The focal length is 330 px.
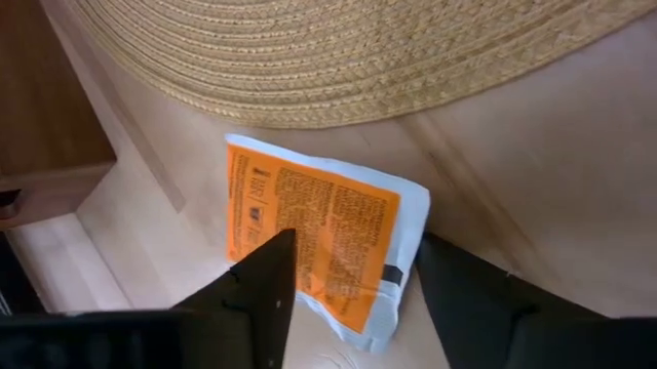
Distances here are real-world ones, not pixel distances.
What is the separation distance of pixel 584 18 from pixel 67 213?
0.291 m

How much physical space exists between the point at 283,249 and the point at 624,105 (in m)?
0.089

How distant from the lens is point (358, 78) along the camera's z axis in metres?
0.104

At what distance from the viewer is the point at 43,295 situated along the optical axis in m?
0.285

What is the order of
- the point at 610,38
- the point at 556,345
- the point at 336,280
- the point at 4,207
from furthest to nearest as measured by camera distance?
1. the point at 4,207
2. the point at 336,280
3. the point at 610,38
4. the point at 556,345

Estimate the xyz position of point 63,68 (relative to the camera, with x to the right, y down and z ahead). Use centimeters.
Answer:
(-15.0, -6.7, 18.4)

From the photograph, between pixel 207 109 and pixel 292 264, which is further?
pixel 207 109

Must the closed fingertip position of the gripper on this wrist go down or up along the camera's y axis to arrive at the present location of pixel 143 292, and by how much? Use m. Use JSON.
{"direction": "down", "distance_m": 0.045}

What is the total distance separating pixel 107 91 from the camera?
0.568 feet

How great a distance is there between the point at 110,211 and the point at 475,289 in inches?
8.21

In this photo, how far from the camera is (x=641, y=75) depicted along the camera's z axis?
2.90 inches

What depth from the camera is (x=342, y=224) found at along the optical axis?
0.113m

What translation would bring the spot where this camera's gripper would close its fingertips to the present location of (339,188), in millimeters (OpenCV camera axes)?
(-8, -19, 1)

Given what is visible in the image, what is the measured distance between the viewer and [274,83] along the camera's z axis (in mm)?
120

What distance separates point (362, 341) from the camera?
0.121 m

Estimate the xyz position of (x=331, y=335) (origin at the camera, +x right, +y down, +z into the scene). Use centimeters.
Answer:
(0.0, 6.1, 13.6)

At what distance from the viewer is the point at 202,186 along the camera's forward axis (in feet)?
0.502

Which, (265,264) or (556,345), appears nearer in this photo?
(556,345)

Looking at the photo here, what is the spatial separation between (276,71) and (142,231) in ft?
0.423

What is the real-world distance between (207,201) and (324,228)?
6.6cm

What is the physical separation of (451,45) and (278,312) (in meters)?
0.083

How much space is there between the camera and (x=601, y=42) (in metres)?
0.076

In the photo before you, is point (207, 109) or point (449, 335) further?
point (207, 109)

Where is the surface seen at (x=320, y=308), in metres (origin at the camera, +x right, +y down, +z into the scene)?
(-0.004, 0.046, 0.127)

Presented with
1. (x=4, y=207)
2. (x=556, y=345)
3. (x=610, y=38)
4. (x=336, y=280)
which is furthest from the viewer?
(x=4, y=207)

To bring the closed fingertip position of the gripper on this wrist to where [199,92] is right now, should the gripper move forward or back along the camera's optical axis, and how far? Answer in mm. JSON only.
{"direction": "forward", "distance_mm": 30}

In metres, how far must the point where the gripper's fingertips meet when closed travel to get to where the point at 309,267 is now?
0.026
